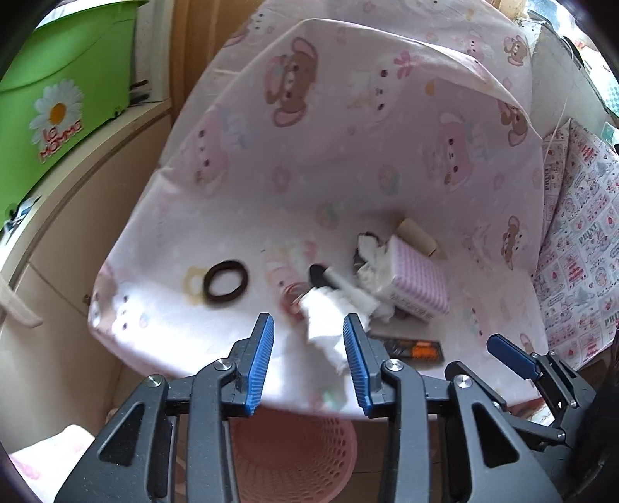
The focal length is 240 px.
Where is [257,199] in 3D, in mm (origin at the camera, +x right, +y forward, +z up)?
(-51, 232, 60)

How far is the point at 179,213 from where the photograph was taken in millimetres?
195

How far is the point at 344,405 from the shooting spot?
146 millimetres

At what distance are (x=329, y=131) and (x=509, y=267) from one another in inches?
13.96

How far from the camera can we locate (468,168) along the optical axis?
0.20 m

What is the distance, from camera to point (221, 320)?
16.8cm

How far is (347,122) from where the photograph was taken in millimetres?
191

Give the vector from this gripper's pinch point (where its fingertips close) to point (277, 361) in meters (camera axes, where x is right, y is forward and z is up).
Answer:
(-0.021, 0.028, -0.039)

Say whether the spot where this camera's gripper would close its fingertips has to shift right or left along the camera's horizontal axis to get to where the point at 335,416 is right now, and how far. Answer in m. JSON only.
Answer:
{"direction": "right", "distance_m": 0.020}

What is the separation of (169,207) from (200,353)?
0.431 ft

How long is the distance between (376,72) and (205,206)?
198mm

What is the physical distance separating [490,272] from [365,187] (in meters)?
0.23

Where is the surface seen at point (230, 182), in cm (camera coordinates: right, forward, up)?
(-7.7, 21.9, 7.5)

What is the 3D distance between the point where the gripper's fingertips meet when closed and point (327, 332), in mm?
16

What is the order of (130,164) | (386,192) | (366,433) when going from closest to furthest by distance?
(386,192) < (130,164) < (366,433)

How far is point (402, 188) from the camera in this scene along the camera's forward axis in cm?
23.7

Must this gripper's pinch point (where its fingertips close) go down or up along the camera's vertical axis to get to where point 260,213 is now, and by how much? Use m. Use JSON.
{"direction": "up", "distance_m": 0.080}

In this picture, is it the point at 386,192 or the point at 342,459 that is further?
the point at 342,459

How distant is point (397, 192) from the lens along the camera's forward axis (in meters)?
0.24

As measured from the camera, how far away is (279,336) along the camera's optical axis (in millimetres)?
170

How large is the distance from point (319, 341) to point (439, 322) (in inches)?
5.62

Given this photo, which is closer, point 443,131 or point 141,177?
point 443,131

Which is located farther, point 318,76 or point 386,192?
point 386,192

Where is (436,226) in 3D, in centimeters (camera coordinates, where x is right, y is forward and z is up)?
(16.3, 26.8, 4.0)

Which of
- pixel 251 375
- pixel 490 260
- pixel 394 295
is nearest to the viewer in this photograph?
pixel 251 375

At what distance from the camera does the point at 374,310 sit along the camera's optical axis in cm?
18.7

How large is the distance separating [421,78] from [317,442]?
2.028 feet
